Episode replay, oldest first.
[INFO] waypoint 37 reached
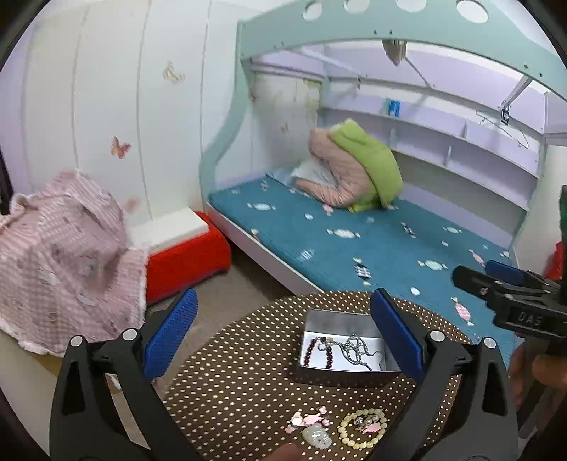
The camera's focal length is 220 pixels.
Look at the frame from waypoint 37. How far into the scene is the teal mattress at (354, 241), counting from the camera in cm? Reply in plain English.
From the lens, the teal mattress at (354, 241) is about 105.2 cm away.
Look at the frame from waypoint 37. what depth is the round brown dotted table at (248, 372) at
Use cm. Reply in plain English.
Relative to the camera, the round brown dotted table at (248, 372) sits at a depth of 26.3 cm.
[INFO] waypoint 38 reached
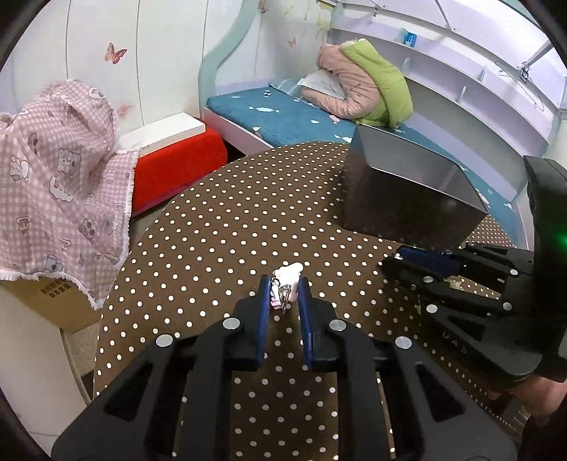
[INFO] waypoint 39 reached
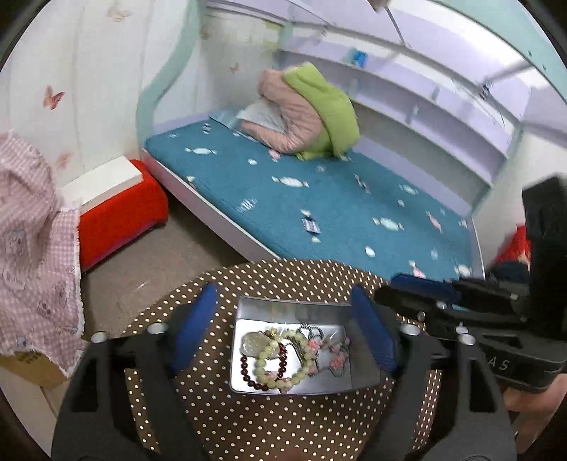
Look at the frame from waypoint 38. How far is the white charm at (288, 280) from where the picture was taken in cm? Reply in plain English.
The white charm at (288, 280) appears at a camera distance of 12.9 cm.
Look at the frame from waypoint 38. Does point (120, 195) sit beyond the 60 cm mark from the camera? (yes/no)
Yes
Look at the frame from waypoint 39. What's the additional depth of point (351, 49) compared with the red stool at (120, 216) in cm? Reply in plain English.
Along the viewing axis, point (351, 49) lies beyond the red stool at (120, 216) by 23.2 cm.
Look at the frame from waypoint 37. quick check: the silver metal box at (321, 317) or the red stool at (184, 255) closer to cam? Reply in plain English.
Of the red stool at (184, 255) and the silver metal box at (321, 317), the one nearer the lens is the silver metal box.
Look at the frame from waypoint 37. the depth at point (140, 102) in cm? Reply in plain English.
The distance between the lens and point (140, 102) is 84.7 cm.
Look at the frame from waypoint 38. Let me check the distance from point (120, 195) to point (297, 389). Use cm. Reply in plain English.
In the real scene, point (120, 195) and point (297, 389) are separated by 98.2 cm, point to point.
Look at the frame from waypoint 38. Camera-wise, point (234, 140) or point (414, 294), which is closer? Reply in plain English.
Of point (234, 140) and point (414, 294), the lower depth value goes to point (414, 294).
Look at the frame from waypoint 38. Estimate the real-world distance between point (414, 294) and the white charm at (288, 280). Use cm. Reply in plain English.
From point (414, 294) to the white charm at (288, 280) it is 11.5 cm.
